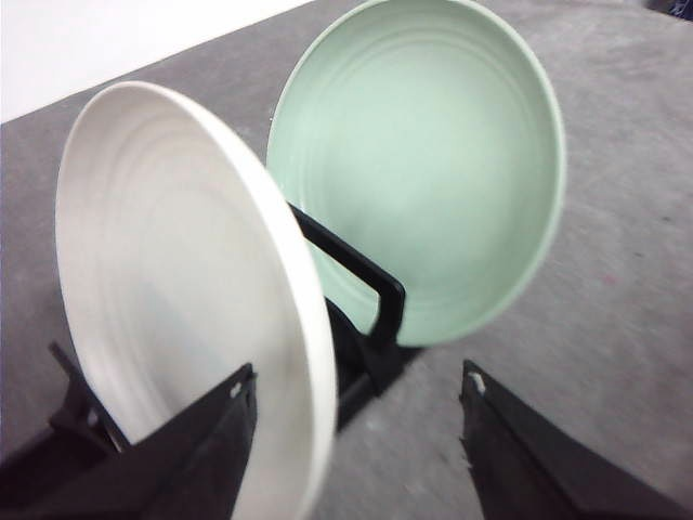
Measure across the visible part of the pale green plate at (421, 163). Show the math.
Physical size ≈ 19.5 cm
Edge pixels: (331, 24), (530, 279)
Apparent size = √((530 − 331)² + (279 − 24)²) = 323 px
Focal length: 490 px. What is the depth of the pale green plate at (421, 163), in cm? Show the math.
Depth = focal length × physical size ÷ apparent size = 490 × 19.5 ÷ 323 = 29.6 cm
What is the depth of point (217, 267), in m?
0.226
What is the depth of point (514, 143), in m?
0.269
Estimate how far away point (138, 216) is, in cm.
25.5
